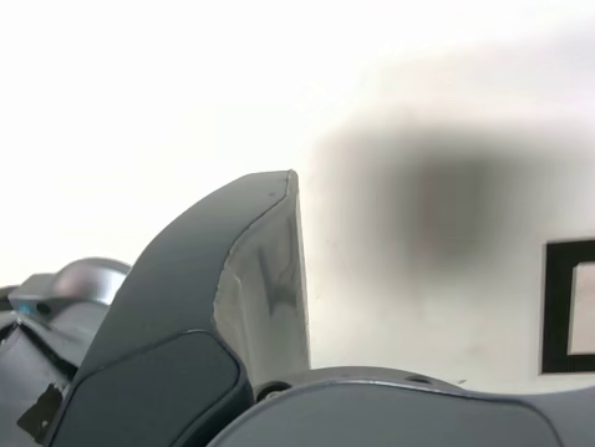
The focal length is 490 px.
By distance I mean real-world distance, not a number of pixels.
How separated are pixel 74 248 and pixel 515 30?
31.3 cm

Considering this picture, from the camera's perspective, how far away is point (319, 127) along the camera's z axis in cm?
28.2

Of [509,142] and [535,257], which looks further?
[535,257]

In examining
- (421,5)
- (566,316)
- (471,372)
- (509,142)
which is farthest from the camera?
(471,372)

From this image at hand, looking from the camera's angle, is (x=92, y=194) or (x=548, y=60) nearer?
(x=548, y=60)

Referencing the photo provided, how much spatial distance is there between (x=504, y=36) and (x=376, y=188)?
4.14 inches

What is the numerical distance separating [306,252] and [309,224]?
0.021 meters

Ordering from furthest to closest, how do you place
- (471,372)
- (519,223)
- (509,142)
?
(471,372), (519,223), (509,142)

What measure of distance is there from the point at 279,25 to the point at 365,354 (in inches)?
9.03

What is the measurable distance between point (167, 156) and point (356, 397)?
268 millimetres

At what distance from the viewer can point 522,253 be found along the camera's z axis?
29.9cm

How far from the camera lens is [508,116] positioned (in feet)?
0.862

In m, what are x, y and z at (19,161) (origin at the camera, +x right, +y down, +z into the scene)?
(-0.187, -0.042, 0.322)

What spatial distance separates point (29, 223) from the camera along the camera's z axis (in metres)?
0.345

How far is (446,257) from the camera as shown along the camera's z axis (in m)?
0.307

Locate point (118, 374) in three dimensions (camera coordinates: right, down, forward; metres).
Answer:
(-0.026, 0.022, 0.070)

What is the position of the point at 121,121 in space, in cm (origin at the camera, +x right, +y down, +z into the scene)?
(-10.9, -6.3, 29.8)

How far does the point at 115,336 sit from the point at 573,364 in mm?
343

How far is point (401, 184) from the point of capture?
29.0 centimetres

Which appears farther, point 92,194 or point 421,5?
point 92,194

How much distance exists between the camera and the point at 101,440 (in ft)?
0.203

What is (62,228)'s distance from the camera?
13.50 inches

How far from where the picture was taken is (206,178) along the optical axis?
0.307 meters
